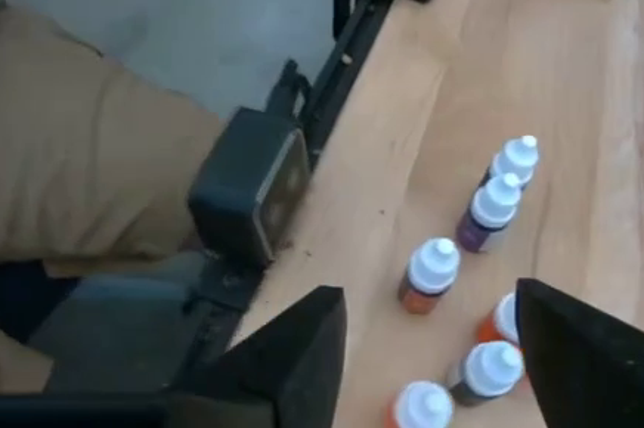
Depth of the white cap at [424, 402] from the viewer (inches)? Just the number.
5.7

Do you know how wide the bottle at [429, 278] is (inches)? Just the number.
0.7

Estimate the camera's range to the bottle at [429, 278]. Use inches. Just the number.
6.9

